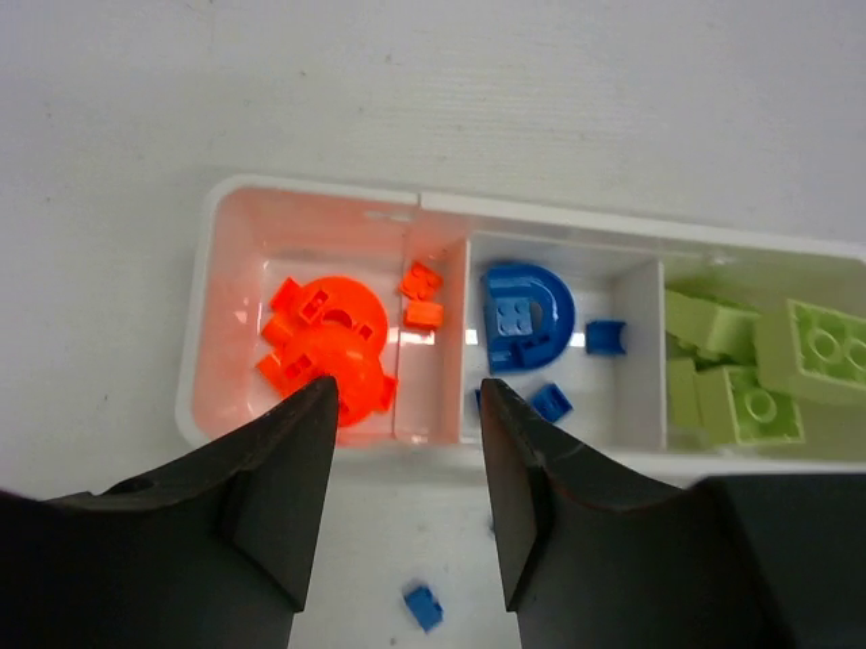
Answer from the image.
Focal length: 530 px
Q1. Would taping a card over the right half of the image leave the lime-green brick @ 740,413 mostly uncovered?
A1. No.

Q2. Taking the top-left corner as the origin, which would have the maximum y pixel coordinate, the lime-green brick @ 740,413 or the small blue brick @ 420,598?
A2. The small blue brick.

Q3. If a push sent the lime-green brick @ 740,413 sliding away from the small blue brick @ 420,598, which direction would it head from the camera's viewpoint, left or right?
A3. Right.

